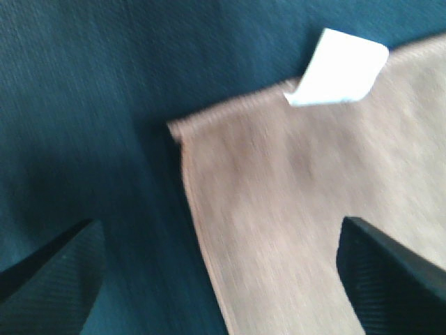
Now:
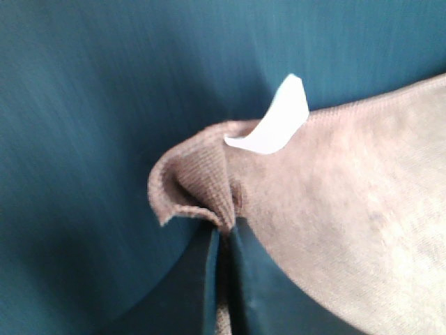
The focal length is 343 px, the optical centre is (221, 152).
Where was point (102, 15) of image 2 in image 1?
out of view
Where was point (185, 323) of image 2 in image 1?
on the gripper
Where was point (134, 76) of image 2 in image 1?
out of view
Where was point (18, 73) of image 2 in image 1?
out of view
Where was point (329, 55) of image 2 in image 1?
out of view
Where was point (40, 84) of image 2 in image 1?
out of view
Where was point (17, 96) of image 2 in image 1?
out of view
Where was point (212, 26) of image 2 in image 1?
out of view
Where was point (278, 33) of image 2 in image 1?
out of view
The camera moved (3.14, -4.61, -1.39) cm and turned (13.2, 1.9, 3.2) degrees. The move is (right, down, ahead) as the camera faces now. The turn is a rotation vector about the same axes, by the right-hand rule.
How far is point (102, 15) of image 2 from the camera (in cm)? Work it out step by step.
Match in image 1: out of view, so can't triangulate
Depth by eye ≈ 15.8 cm
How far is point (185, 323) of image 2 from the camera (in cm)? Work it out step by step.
Match in image 1: it moves with the camera, so can't triangulate
Depth by eye ≈ 6.1 cm
